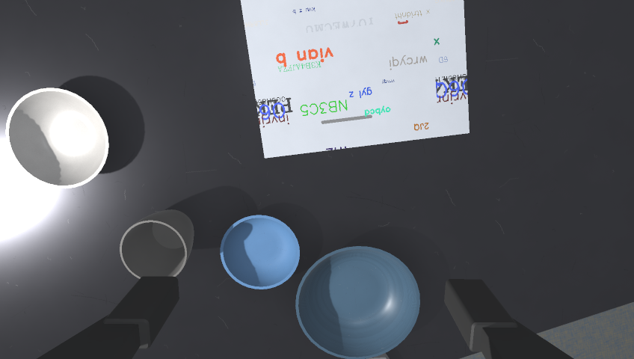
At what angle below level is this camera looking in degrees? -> 76°
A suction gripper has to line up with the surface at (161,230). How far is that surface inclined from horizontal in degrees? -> 0°
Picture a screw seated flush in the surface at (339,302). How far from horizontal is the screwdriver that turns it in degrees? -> 90°
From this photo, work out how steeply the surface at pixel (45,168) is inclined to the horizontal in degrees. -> 54°
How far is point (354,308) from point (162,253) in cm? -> 21.4 centimetres
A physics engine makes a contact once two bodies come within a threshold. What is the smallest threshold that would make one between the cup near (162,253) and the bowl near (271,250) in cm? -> 2.7 centimetres
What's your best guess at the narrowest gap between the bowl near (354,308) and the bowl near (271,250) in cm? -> 1.2 centimetres
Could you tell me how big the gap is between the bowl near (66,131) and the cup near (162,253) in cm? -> 6.0 centimetres
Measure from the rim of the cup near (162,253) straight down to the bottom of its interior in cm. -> 5.9 centimetres
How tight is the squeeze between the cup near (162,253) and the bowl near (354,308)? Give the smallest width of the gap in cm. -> 11.2 centimetres
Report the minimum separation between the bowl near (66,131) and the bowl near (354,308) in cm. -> 22.2 centimetres
